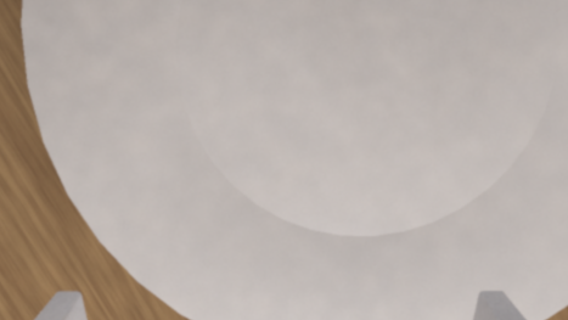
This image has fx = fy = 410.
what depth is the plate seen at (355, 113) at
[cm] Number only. 16.3
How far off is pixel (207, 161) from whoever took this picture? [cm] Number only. 16.9
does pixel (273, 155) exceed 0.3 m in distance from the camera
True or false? false
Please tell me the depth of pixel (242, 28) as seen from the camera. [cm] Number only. 15.6
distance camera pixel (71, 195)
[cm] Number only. 16.3
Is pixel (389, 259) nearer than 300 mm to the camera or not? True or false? true
